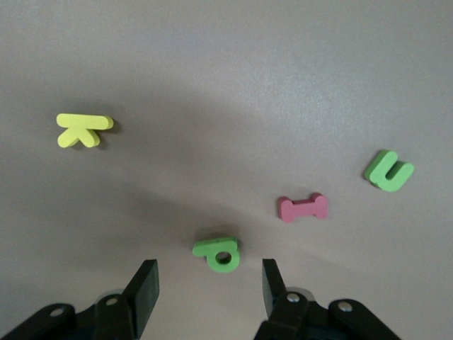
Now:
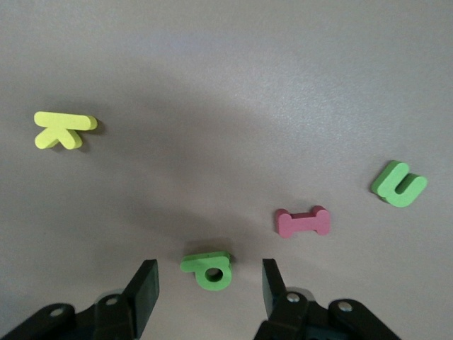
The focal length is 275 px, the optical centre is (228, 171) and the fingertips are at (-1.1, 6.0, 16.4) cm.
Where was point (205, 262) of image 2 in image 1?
[215, 247]
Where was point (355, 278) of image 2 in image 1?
[352, 259]
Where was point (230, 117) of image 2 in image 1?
[235, 114]
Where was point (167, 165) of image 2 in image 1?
[177, 160]
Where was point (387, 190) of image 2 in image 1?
[378, 177]
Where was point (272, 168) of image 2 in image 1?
[274, 160]
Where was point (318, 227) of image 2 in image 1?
[317, 212]
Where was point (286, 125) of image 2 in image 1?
[286, 120]
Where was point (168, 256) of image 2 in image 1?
[180, 243]
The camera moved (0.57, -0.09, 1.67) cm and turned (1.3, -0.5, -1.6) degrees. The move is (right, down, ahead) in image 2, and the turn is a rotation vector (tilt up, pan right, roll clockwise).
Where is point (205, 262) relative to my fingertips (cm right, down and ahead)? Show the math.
Same point in image 1: (215, 247)
Lens distortion: small
With the camera's turn undone = (215, 247) rotated by (-1.3, 0.5, 1.6) degrees = (215, 253)
Shift in x = 215 − 205 = 10 px
Pixels from centre = 215 − 228 = -13 px
Depth = (focal length × move right − pixels from centre × move ahead) / shift = (275 × 0.57 − (-13) × 1.67) / 10 = (156.75 − (-21.71)) / 10 = 178.46 / 10 = 17.8 cm
Right of the camera = (x − centre x) × depth / focal length = (205 − 228) × 17.8 / 275 = -1.5 cm
Down from the camera = (y − centre y) × depth / focal length = (262 − 171) × 17.8 / 275 = 5.9 cm
From the fingertips = (right, down, depth) − fingertips = (-1.5, 5.9, 17.8) − (-1.1, 6.0, 16.4) = (-0.4, -0.1, 1.4) cm
Between the fingers? no
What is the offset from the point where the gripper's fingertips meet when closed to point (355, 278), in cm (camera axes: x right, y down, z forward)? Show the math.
Same point in image 1: (352, 259)
Lens distortion: small
With the camera's turn undone = (352, 259) rotated by (-1.3, 0.5, 1.6) degrees = (353, 270)
Shift in y = 270 − 278 = -8 px, too small to triangulate
Depth ≈ 18.3 cm
Right of the camera ≈ 8.6 cm
Down from the camera ≈ 7.2 cm
From the fingertips = (right, down, depth) − fingertips = (8.6, 7.2, 18.3) − (-1.1, 6.0, 16.4) = (9.7, 1.2, 1.9) cm
Between the fingers? no
